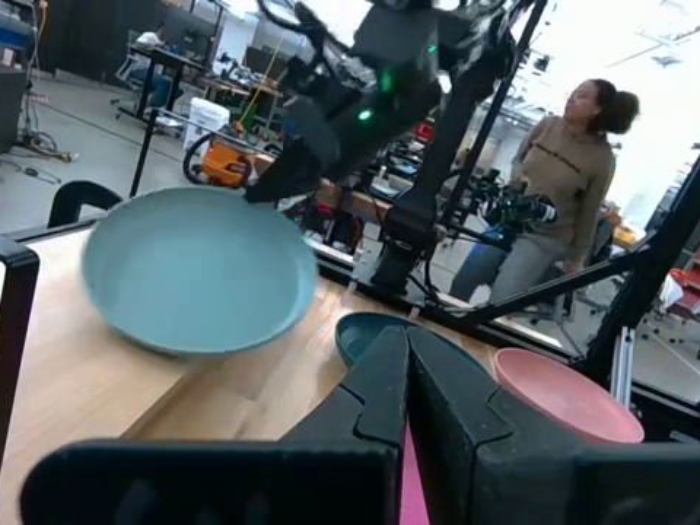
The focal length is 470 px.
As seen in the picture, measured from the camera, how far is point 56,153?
3.870 metres

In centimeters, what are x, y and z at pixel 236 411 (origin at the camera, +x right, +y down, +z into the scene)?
(-9.6, 12.7, 40.4)

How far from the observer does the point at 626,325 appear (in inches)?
29.55

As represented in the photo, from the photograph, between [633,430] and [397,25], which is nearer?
[397,25]

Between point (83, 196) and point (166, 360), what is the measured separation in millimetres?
384

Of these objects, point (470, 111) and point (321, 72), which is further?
point (470, 111)

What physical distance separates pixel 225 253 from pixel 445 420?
0.411 meters

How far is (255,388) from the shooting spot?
1.447 ft

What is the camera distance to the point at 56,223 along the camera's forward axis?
655mm

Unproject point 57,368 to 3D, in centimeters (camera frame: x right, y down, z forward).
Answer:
(-19.8, 7.2, 32.5)

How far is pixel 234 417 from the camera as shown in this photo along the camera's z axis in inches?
15.55

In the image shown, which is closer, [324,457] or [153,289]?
[324,457]

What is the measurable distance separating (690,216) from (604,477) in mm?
831

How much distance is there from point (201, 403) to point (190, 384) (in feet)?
0.083

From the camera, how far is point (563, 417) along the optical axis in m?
0.584

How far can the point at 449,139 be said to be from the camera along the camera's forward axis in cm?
69.9

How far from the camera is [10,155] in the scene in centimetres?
354.6

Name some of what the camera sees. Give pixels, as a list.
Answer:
- person (562, 175)
